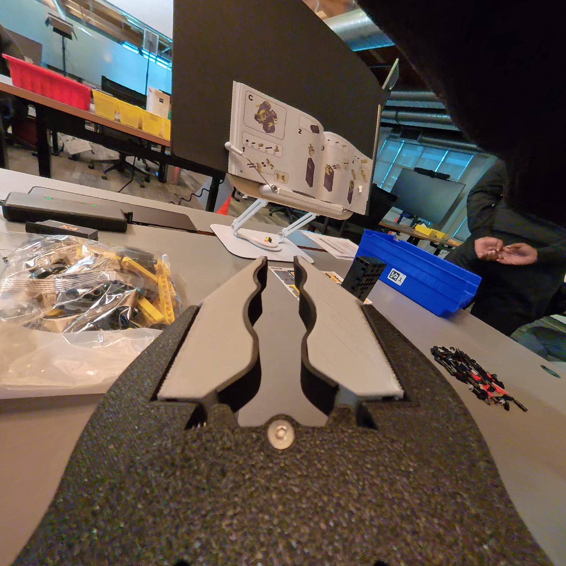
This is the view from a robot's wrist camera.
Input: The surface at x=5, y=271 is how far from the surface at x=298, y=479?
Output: approx 0.270 m
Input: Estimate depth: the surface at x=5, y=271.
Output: The depth is 0.189 m.
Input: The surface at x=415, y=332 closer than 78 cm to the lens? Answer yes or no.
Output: Yes
